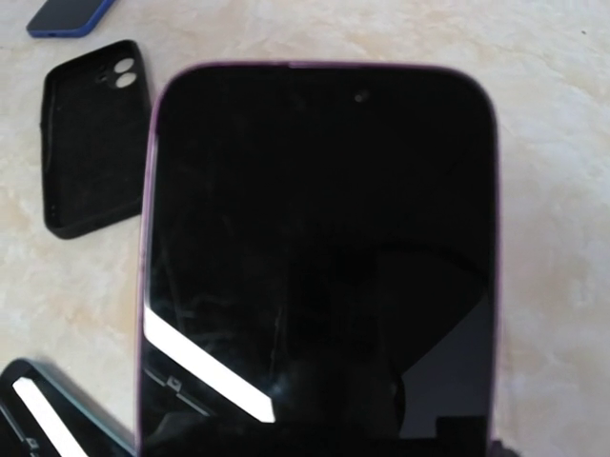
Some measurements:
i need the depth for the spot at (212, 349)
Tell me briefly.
Close to 90 mm.
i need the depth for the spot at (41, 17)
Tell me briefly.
Close to 374 mm.
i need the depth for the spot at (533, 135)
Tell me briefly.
Close to 265 mm.
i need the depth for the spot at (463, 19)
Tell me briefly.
Close to 320 mm.
